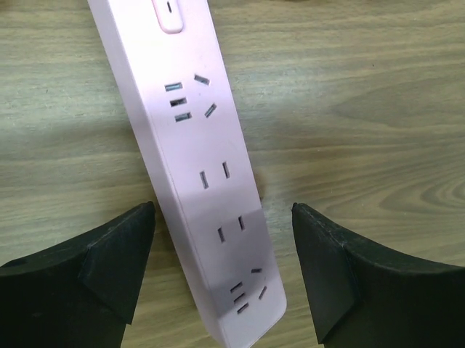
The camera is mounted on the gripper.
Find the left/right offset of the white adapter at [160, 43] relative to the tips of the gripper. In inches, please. Left by 0.9 in
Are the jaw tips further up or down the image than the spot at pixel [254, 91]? Down
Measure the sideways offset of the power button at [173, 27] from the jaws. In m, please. Left by 0.019 m
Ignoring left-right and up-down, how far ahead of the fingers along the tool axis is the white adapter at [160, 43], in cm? 3.0 cm
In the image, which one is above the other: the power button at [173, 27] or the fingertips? The power button at [173, 27]
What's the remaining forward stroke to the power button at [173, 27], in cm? 3.7 cm
